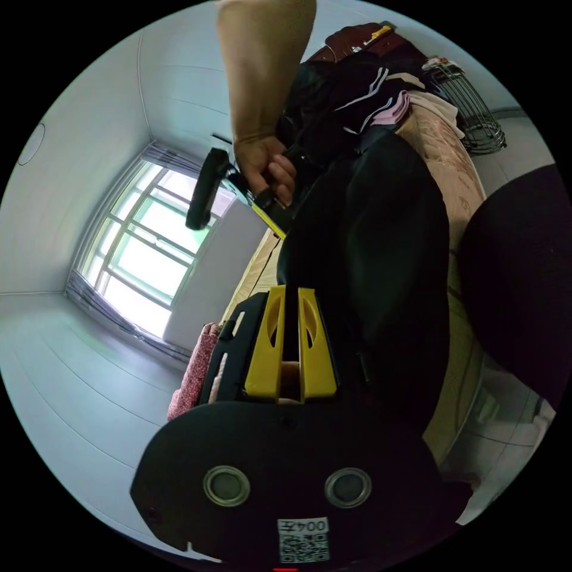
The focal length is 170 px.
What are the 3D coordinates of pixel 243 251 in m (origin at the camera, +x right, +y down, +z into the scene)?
(-0.722, -0.647, 2.629)

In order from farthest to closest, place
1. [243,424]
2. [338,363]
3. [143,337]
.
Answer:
[143,337]
[338,363]
[243,424]

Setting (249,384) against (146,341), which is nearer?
(249,384)

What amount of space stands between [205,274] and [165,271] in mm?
705

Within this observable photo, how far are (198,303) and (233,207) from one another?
1700mm

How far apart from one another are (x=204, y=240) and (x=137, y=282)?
1.375m

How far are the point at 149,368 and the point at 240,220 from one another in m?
2.779

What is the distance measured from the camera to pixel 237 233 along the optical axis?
8.538 feet

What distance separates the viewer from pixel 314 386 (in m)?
0.062

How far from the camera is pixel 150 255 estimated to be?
2.205 m

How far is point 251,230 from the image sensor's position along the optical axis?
8.761 feet

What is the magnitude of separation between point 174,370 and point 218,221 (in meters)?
2.565

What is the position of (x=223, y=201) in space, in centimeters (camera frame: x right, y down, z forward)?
(-115.3, -159.8, 261.8)

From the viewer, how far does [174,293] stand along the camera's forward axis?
236.7cm

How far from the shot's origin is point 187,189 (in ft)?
7.782

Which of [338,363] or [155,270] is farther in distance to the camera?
[155,270]

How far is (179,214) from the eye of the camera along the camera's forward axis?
2366 millimetres

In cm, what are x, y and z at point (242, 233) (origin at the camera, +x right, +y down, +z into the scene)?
(-74.5, -95.3, 262.8)

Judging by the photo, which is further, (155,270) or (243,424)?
(155,270)

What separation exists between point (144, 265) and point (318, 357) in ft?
10.551

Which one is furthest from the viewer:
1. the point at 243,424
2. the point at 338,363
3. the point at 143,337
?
the point at 143,337

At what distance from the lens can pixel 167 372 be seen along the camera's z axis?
2.067 m

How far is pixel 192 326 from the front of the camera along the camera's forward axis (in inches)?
94.58
